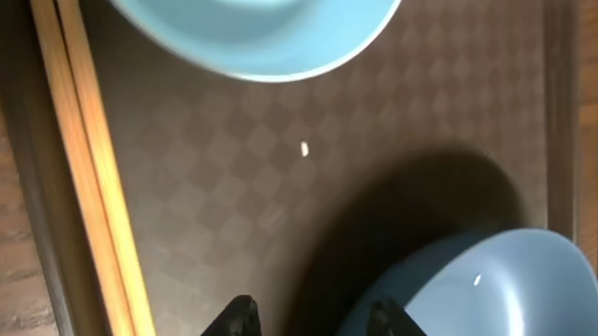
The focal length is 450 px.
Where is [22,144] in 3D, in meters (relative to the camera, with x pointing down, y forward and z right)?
(-0.008, 0.152, -0.093)

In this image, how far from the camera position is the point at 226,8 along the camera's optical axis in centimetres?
17.7

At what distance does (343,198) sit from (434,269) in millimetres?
53

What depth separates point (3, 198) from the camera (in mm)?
153

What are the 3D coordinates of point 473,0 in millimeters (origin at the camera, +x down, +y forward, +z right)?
(-93, 242, 97)

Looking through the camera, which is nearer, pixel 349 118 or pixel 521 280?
pixel 349 118

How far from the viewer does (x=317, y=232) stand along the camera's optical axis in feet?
0.694

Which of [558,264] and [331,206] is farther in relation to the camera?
[558,264]

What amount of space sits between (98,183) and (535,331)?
26.8 cm

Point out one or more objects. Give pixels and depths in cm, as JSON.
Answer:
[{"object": "thin wooden chopsticks", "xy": [81, 162], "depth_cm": 15.9}]

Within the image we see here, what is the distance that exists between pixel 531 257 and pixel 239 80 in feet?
0.611

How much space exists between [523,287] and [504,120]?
102mm

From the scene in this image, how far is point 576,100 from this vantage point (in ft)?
0.993

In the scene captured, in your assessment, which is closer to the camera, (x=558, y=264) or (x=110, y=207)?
(x=110, y=207)

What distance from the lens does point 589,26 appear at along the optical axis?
11.83 inches

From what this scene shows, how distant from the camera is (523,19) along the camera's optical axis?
262 millimetres

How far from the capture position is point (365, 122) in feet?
0.711

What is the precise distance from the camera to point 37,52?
0.152 meters
